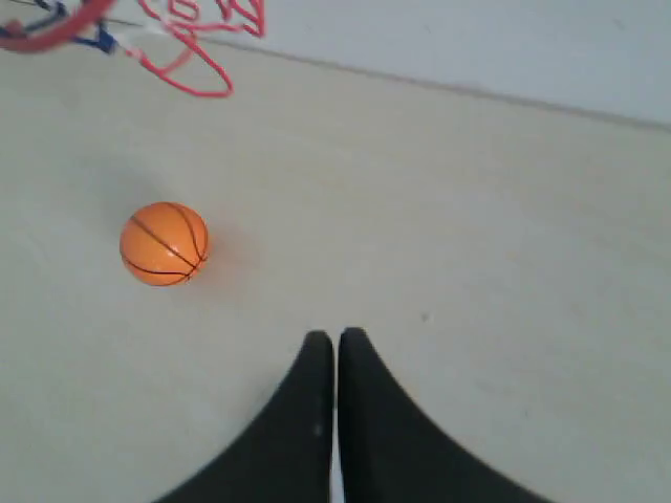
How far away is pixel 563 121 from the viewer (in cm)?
29.6

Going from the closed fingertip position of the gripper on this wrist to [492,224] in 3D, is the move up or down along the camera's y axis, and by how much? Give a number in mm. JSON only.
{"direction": "up", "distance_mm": 37}

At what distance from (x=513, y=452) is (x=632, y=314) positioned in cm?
9.0

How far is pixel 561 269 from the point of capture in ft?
0.90

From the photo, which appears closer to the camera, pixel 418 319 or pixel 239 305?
pixel 418 319

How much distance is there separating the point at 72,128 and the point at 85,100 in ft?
0.10

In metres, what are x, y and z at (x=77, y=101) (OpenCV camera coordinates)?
(-0.258, -0.131, 0.523)

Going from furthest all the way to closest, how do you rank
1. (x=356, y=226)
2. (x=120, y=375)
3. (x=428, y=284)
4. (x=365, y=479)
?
(x=120, y=375) → (x=356, y=226) → (x=428, y=284) → (x=365, y=479)

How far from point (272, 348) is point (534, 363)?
0.16m

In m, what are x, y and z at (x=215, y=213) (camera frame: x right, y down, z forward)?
(-0.091, -0.014, 0.397)

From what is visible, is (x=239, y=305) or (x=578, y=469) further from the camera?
(x=239, y=305)

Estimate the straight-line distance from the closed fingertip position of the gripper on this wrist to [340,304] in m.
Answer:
0.21

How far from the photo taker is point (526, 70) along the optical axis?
0.29 metres

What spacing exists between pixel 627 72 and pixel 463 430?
0.654 ft

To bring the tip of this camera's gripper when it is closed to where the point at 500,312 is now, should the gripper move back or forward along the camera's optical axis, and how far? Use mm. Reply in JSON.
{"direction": "forward", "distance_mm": 162}

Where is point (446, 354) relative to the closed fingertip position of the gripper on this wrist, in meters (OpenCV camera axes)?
(0.061, 0.035, 0.169)

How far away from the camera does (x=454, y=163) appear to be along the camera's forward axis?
318 millimetres

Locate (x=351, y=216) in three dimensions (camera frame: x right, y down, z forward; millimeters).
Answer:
(12, -10, 341)

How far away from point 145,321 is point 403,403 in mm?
355

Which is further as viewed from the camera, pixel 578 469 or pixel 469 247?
pixel 469 247

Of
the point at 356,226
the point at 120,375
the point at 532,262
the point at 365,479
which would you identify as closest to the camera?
the point at 365,479

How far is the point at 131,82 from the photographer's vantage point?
49.0cm

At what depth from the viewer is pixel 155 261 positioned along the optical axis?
1.079 feet

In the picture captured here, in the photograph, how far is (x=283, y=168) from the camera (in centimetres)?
37.9

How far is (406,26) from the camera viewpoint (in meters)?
0.31

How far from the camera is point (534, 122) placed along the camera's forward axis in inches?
11.93

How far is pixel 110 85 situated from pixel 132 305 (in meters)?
0.23
